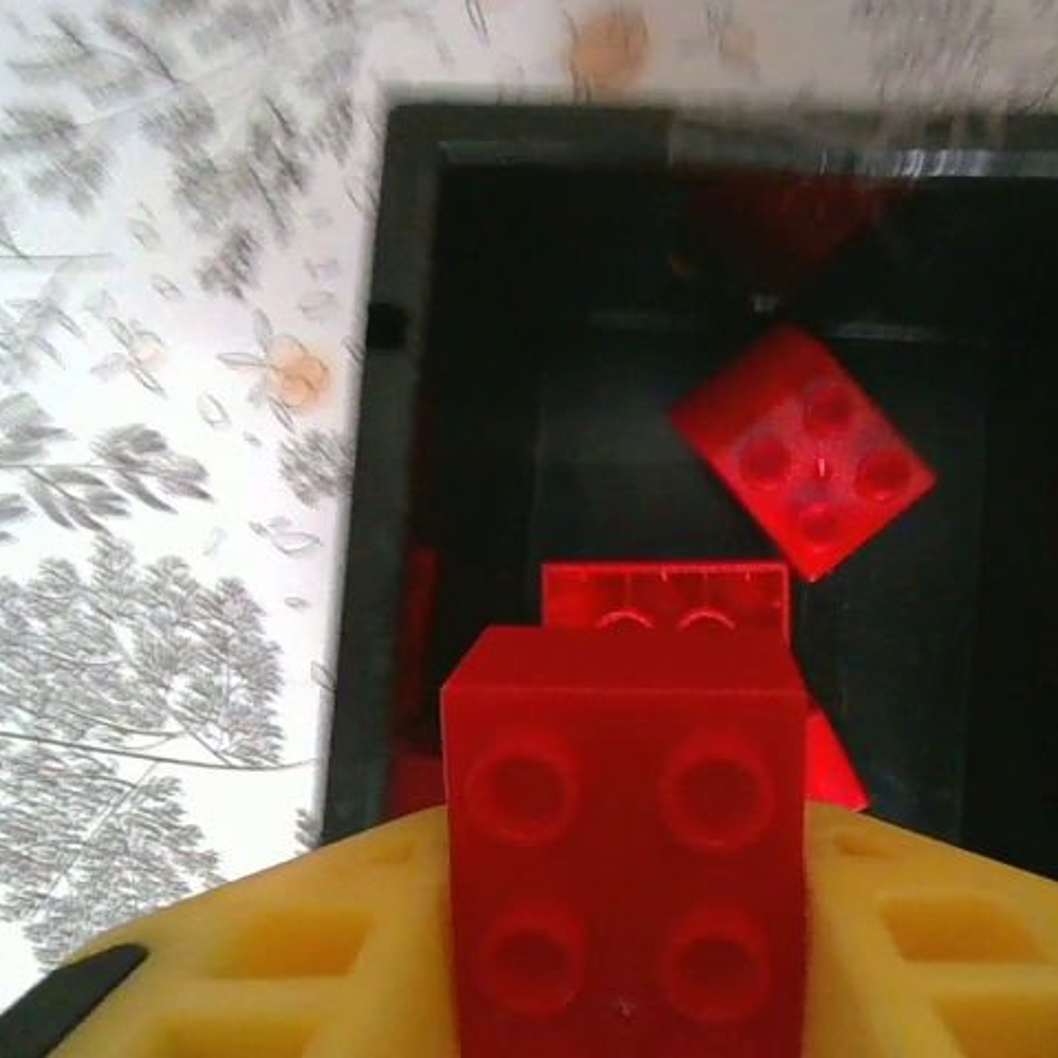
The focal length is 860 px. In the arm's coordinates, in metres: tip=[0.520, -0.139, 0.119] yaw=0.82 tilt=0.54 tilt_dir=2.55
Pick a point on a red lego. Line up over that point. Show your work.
Red lego: at (629, 898)
Where the gripper would land: (625, 844)
Offset right in the picture ≈ 0.002 m
Offset up in the picture ≈ 0.002 m
Picture right, in the arm's axes = (cos(yaw), sin(yaw)) = (cos(0.82), sin(0.82)) = (0.682, 0.731)
Picture up, in the arm's axes = (-sin(yaw), cos(yaw)) = (-0.731, 0.682)
Move = offset right × picture right + offset up × picture up = 0.002 × (0.682, 0.731) + 0.002 × (-0.731, 0.682) = (0.000, 0.003) m
New position = tip + move = (0.520, -0.139) + (0.000, 0.003) = (0.520, -0.136) m
Length of the move = √(0.000² + 0.003²) = 0.003 m
Lined up already (within 0.02 m)? 0.003 < 0.02, so yes
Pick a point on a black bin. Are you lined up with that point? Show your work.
Black bin: at (1015, 660)
Where the gripper would land: (625, 844)
Offset right in the picture ≈ 0.066 m
Offset up in the picture ≈ 0.015 m
Picture right, in the arm's axes = (cos(yaw), sin(yaw)) = (cos(0.82), sin(0.82)) = (0.682, 0.731)
Picture up, in the arm's axes = (-sin(yaw), cos(yaw)) = (-0.731, 0.682)
Move = offset right × picture right + offset up × picture up = 0.066 × (0.682, 0.731) + 0.015 × (-0.731, 0.682) = (0.034, 0.058) m
New position = tip + move = (0.520, -0.139) + (0.034, 0.058) = (0.554, -0.081) m
Length of the move = √(0.034² + 0.058²) = 0.067 m
Lined up (within 0.02 m)? 0.067 ≥ 0.02, so no
